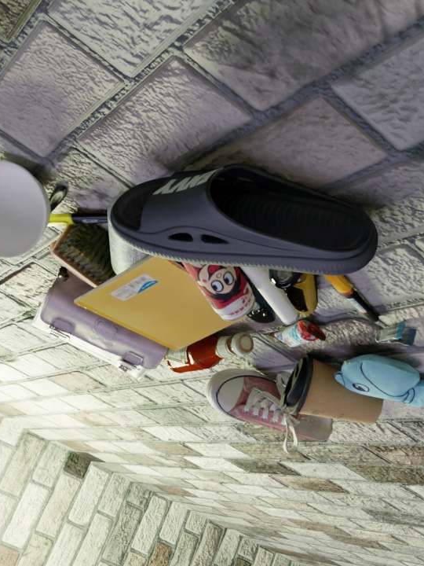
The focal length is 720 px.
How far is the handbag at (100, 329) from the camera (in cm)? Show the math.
Edge pixels: (45, 294), (160, 361)
Actual size across the line of sight ≈ 20.5 cm
Size in the image = sqrt((160 - 45)^2 + (361 - 294)^2) = 133 px
Depth = focal length * actual size / size in the image = 720 * 20.5 / 133 = 111.0 cm
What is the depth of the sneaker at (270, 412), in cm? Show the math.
Edge pixels: (215, 373), (325, 441)
Actual size across the line of sight ≈ 21.7 cm
Size in the image = sqrt((325 - 215)^2 + (441 - 373)^2) = 129 px
Depth = focal length * actual size / size in the image = 720 * 21.7 / 129 = 121.1 cm
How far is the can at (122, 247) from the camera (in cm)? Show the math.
Edge pixels: (107, 220), (147, 255)
Actual size across the line of sight ≈ 6.6 cm
Size in the image = sqrt((147 - 107)^2 + (255 - 220)^2) = 53 px
Depth = focal length * actual size / size in the image = 720 * 6.6 / 53 = 89.7 cm
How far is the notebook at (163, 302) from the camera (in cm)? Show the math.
Edge pixels: (75, 301), (233, 322)
Actual size across the line of sight ≈ 21.4 cm
Size in the image = sqrt((233 - 75)^2 + (322 - 301)^2) = 159 px
Depth = focal length * actual size / size in the image = 720 * 21.4 / 159 = 96.9 cm
